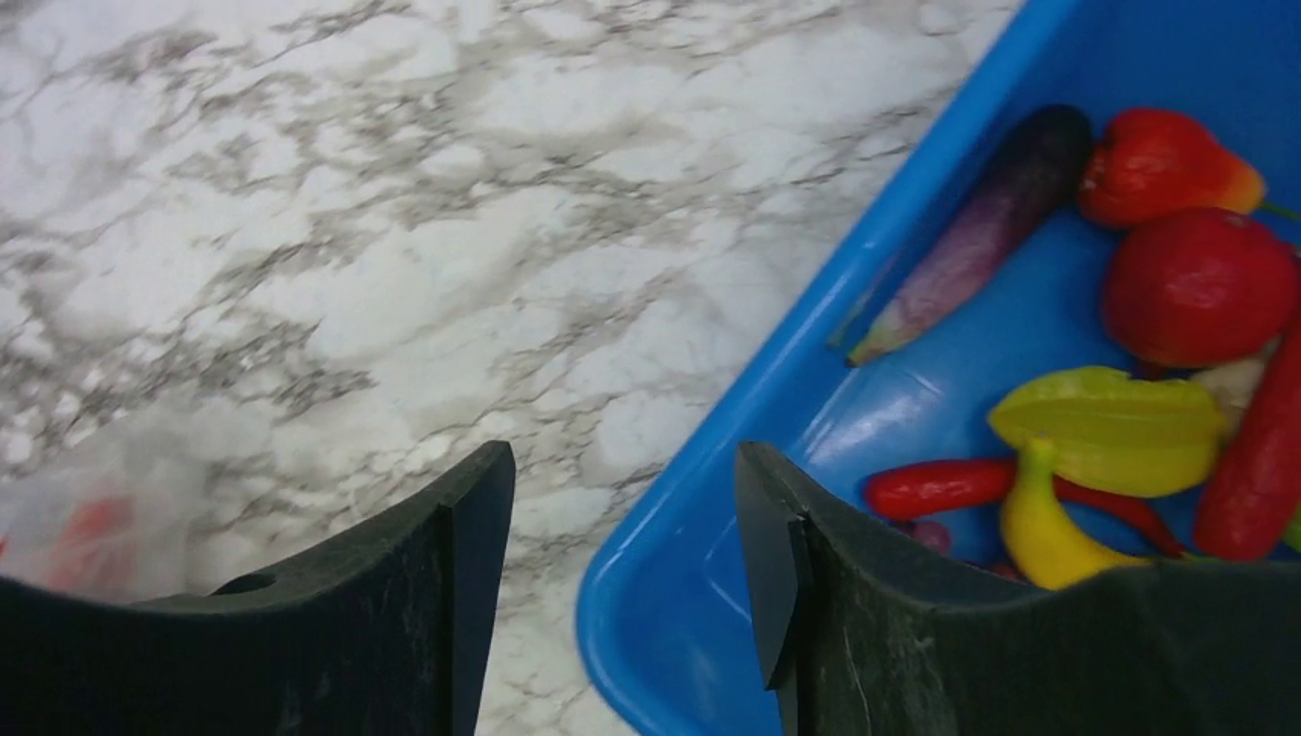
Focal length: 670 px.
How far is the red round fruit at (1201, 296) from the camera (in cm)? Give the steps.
Real size ≈ 7.1 cm
Edges: (1201, 209), (1201, 367)
Size in the image = 367 - 209 = 158 px
Depth = focal length × real size / size in the image = 670 × 7.1 / 158 = 30.1 cm
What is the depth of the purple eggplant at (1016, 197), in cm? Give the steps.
Real size ≈ 13.8 cm
Edges: (917, 337), (1079, 110)
Size in the image = √((1079 - 917)² + (337 - 110)²) = 279 px
Depth = focal length × real size / size in the image = 670 × 13.8 / 279 = 33.1 cm
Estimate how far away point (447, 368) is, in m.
0.404
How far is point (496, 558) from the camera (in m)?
0.128
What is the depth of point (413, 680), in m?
0.084
